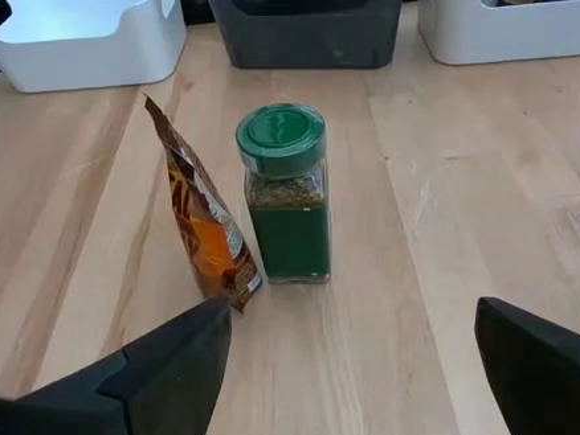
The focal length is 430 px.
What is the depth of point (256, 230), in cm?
24.4
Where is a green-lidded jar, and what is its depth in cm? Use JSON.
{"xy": [282, 192], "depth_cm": 21.9}
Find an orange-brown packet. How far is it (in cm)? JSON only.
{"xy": [205, 226], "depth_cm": 21.1}
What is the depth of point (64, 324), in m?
0.274
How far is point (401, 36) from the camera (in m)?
0.495
